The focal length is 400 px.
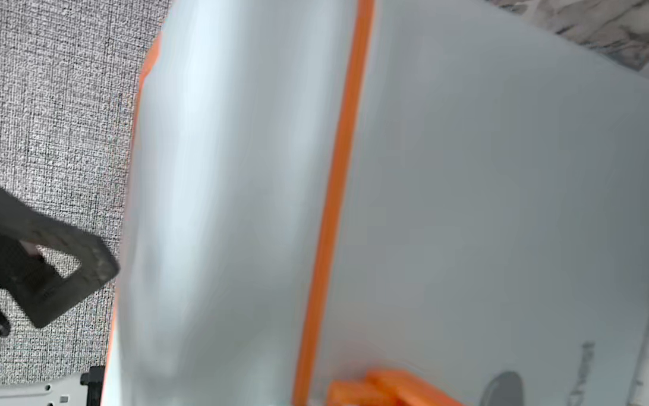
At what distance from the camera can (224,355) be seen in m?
0.074

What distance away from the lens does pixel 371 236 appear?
0.275 ft

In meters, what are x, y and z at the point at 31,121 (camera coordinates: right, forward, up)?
(-0.469, 0.563, 0.124)

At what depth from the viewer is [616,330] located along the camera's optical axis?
140mm

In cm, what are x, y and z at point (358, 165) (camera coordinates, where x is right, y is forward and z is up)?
(0.5, 7.9, 0.6)

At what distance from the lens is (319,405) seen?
3.12 inches

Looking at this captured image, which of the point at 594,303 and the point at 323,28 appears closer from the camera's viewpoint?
the point at 323,28

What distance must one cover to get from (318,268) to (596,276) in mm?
92

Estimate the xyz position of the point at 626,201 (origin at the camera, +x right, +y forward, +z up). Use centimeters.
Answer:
(8.2, 13.4, 0.0)

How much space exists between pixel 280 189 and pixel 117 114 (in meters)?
0.666

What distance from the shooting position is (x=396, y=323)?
0.091 metres

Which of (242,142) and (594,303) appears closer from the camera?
(242,142)

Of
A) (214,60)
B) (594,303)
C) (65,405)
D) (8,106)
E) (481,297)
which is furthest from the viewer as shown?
(8,106)

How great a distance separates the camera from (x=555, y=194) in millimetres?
116

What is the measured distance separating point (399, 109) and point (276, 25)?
0.091 ft

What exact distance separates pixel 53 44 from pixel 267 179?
680mm

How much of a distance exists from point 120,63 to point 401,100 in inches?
26.30

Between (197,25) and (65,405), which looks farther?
(65,405)

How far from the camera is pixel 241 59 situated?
0.070 metres

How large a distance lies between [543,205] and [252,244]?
3.06 inches

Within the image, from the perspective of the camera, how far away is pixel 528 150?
0.108 m

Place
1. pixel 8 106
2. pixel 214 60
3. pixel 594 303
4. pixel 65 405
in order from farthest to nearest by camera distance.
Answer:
pixel 8 106
pixel 65 405
pixel 594 303
pixel 214 60

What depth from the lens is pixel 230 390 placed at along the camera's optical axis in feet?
0.245
